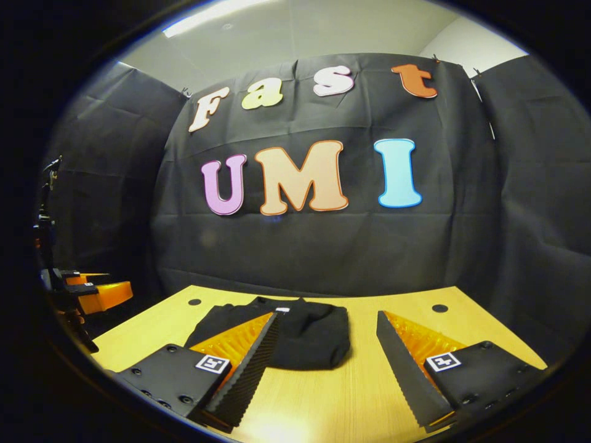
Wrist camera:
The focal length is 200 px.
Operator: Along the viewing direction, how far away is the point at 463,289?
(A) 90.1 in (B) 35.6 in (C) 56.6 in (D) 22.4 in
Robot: D
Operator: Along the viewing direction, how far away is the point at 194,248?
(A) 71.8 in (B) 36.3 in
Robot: B
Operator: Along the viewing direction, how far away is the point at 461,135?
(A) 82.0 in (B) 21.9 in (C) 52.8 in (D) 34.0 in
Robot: B
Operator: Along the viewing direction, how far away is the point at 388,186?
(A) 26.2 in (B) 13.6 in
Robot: A
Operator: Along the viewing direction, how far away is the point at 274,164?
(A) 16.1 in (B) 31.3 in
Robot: B
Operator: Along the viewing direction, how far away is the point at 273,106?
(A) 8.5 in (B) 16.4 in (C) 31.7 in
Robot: C
